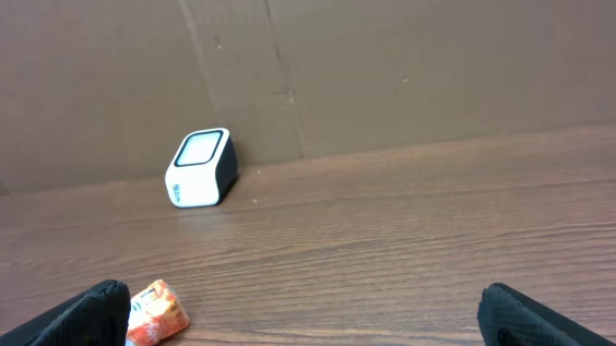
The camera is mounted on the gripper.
i need the depth for point (485,176)
[m] Format: JSON
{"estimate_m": 0.478}
What's the z-distance of point (190,334) from the camera, in m? Format: JSON
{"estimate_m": 0.338}
How far is point (210,235) from me, looking through this camera, in m? Format: JSON
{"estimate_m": 0.490}
Which one's nearer, point (39,293) or point (185,202)? Format: JSON
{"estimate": "point (39,293)"}
Point (181,0) or point (69,331), farther from camera? Format: JSON
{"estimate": "point (181,0)"}
